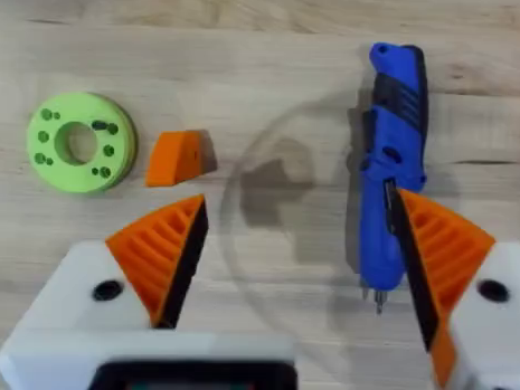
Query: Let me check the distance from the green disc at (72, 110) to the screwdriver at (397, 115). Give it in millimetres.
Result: ~274 mm.
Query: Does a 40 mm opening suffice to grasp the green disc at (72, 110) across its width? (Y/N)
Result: N.
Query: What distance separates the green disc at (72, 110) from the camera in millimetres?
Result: ~350 mm.
